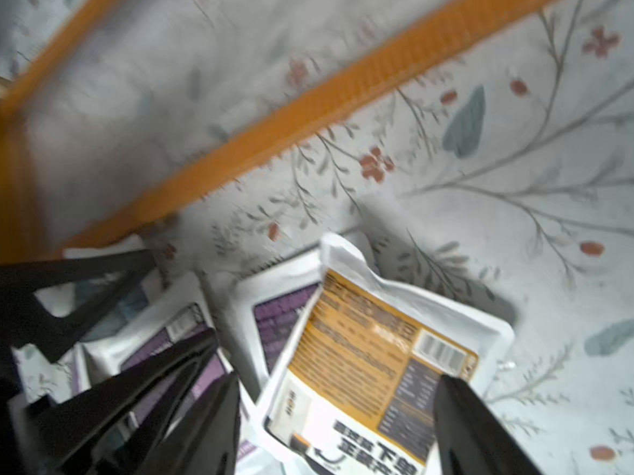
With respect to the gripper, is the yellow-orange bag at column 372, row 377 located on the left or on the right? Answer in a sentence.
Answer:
For alignment with the yellow-orange bag at column 372, row 377, the direction of travel is right.
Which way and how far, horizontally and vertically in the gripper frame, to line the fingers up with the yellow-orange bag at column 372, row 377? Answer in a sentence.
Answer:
The sideways and vertical offset from the gripper's axis to the yellow-orange bag at column 372, row 377 is 1.3 centimeters to the right and 6.0 centimeters down.
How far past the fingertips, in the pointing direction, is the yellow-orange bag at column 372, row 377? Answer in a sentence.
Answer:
The yellow-orange bag at column 372, row 377 lies ahead of the gripper tips, along the gripper axis, by 5.3 centimeters.
